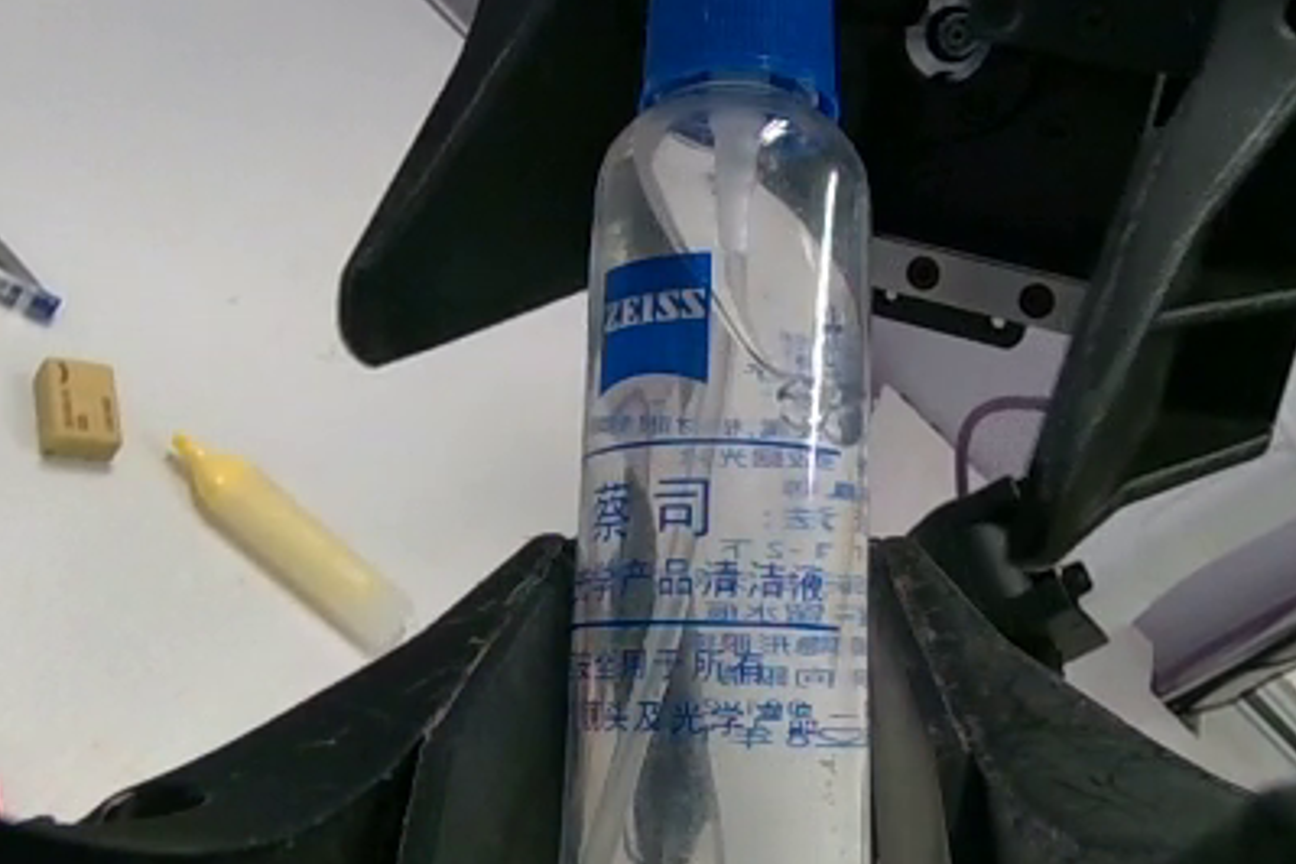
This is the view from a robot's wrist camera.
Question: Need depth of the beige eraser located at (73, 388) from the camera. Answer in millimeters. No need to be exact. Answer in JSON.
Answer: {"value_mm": 419}

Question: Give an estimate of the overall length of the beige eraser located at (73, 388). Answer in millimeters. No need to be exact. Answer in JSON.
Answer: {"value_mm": 34}

